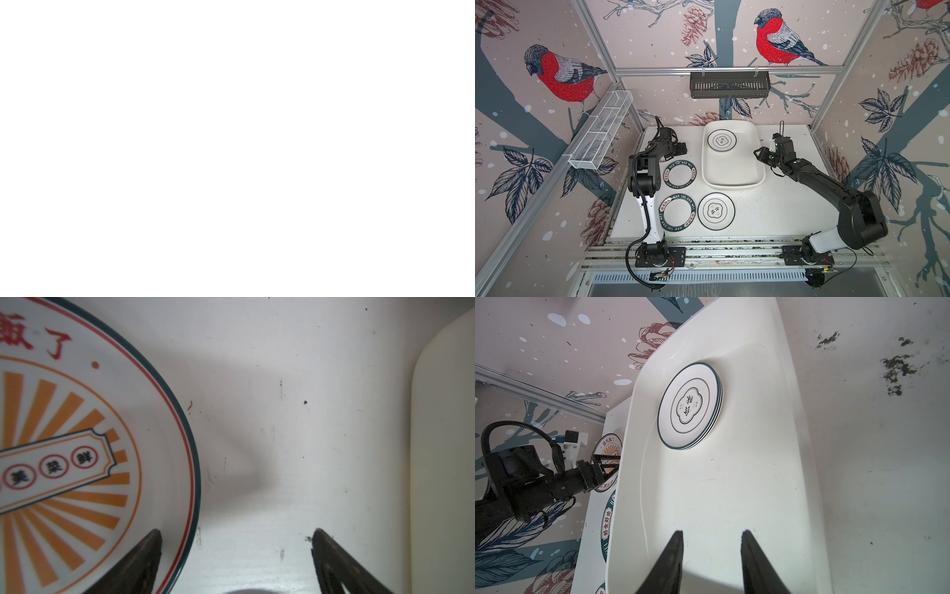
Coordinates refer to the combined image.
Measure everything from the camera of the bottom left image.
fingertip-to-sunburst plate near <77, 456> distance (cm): 10.0
